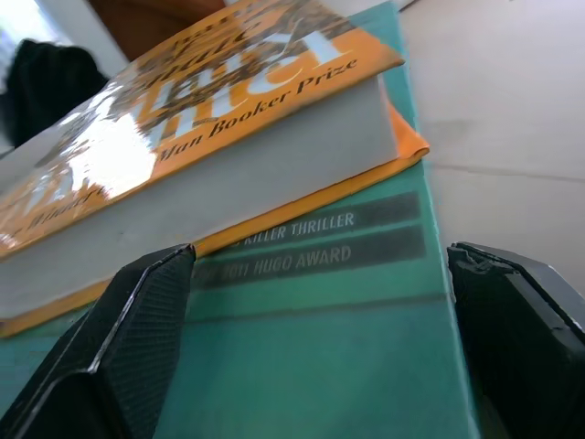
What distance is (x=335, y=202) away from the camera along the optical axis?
0.367ft

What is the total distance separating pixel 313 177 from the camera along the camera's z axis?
112 mm

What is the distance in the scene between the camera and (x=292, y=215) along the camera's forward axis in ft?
0.376

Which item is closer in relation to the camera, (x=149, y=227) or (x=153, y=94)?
(x=149, y=227)

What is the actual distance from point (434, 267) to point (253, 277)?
4.9cm

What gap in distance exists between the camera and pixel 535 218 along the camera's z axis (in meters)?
0.099

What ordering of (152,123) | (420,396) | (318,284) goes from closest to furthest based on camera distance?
(420,396)
(318,284)
(152,123)

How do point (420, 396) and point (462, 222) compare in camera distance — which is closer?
point (420, 396)

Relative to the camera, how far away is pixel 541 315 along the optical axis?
62 millimetres

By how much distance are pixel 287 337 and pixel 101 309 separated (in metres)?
0.041

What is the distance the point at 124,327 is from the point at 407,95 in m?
0.136

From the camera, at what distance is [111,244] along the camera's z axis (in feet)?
0.406

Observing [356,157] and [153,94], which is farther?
[153,94]

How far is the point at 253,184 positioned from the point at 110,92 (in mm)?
186

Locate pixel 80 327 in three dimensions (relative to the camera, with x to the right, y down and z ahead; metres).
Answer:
(-0.036, 0.019, 0.063)

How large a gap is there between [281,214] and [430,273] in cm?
5.1

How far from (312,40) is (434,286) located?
0.098m

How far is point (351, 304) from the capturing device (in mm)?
85

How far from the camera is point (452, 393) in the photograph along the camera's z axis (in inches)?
2.69

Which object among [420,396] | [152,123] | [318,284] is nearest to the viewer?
[420,396]

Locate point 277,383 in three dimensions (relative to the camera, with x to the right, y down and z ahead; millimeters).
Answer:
(-2, 36, 79)

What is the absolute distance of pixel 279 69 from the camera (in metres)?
0.123

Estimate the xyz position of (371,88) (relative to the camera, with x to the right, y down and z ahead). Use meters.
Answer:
(0.022, -0.035, 0.096)
